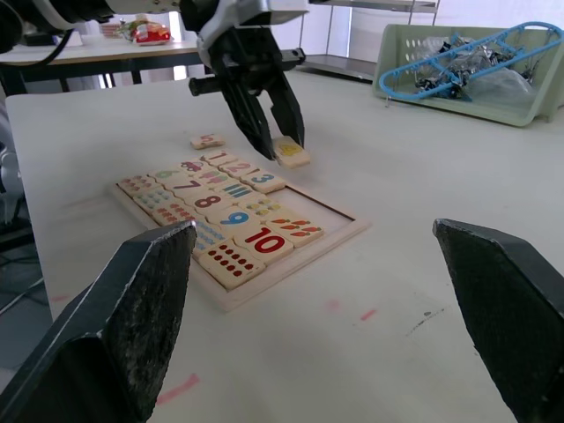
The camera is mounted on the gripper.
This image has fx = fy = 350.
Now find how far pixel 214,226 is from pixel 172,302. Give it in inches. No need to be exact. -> 6 in
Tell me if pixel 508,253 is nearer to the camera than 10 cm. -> Yes
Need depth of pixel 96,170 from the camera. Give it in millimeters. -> I'd estimate 348 mm.
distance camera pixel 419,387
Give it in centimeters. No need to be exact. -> That's 15 cm.
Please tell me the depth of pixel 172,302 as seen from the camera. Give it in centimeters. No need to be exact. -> About 8 cm.
